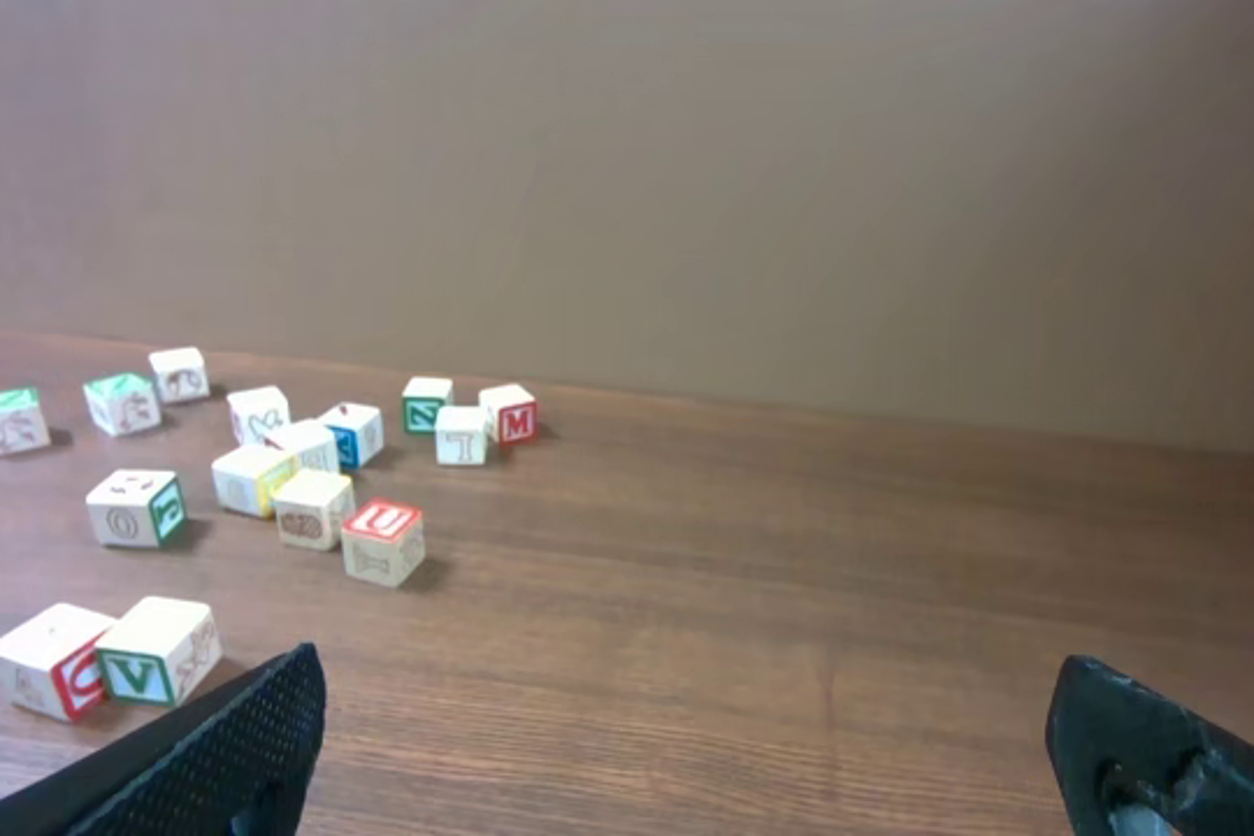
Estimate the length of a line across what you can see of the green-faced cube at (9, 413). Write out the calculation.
True size: about 3.8 cm
Edge pixels: (5, 392), (17, 451)
Size in pixels = sqrt((17 - 5)^2 + (451 - 392)^2) = 60 px
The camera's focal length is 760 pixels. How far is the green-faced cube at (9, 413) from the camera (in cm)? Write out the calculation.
Distance = focal length * true size / size in pixels = 760 * 3.8 / 60 = 48.1 cm
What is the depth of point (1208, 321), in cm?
59.1
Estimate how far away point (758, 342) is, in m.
0.62
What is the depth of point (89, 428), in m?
0.51
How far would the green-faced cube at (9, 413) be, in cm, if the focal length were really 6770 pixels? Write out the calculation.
Distance = focal length * true size / size in pixels = 6770 * 3.8 / 60 = 428.8 cm
